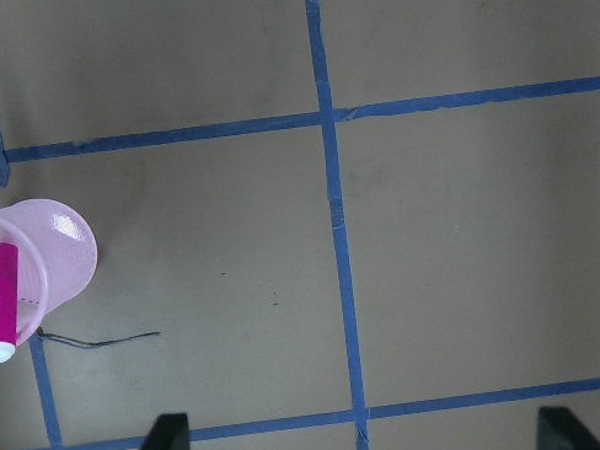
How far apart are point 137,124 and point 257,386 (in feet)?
0.74

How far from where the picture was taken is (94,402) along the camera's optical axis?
466 mm

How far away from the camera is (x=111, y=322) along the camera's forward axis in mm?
456

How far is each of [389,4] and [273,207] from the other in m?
0.17

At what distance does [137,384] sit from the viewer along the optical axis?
464 mm

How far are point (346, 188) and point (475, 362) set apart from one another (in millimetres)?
176

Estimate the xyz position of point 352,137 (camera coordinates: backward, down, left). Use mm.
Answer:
(-433, -67, -40)

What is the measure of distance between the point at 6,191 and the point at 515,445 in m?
0.45

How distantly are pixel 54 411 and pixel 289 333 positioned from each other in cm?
19.9

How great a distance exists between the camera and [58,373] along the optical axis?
18.19 inches

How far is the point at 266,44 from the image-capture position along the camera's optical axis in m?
0.42

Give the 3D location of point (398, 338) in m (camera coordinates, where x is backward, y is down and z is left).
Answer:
(-0.458, 0.091, -0.079)

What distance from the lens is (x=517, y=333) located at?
45.7 cm

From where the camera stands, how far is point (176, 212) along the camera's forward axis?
442mm

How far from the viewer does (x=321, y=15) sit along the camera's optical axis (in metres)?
0.42

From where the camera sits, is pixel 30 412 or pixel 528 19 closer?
pixel 528 19

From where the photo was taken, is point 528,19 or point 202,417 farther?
point 202,417

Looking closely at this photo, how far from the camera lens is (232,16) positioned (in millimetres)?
419

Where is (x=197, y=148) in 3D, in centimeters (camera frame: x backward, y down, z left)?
(-43.4, -5.8, 7.7)

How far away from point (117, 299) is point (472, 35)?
13.33 inches

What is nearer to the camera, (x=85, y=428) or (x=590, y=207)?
(x=590, y=207)
